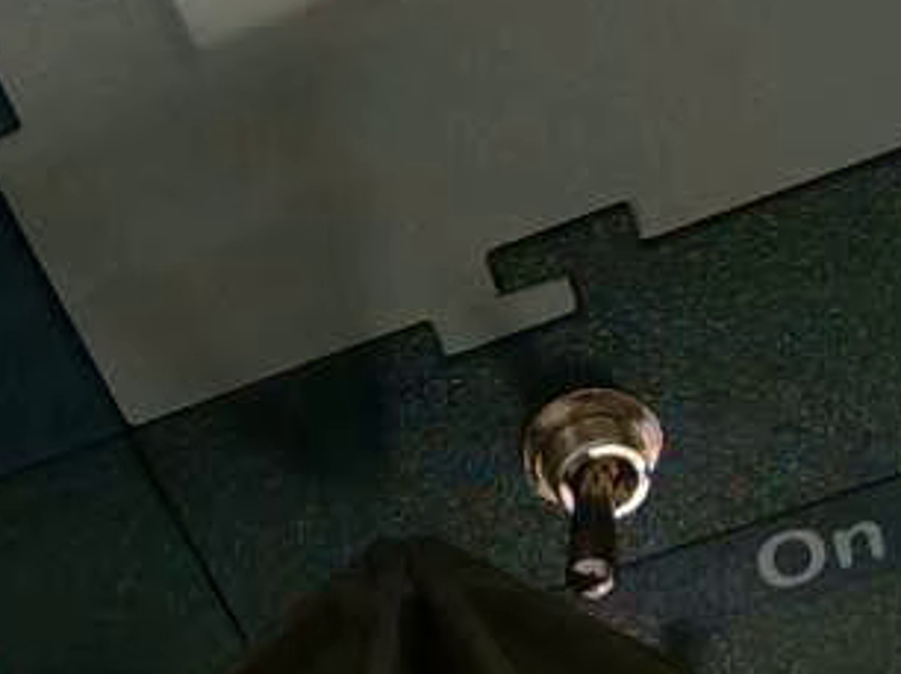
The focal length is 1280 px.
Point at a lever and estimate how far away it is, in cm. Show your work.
Location: (593, 501)
Opposite edges: (526, 467), (640, 505)
Size in the image = sqrt((640 - 526)^2 + (505 - 467)^2) = 120 px
Physical size ≈ 1.4 cm
Distance from the camera = focal length * physical size / size in the image = 1280 * 1.4 / 120 = 14.9 cm
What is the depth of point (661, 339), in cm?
14.7
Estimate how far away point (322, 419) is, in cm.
14.8
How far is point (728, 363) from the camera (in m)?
0.149
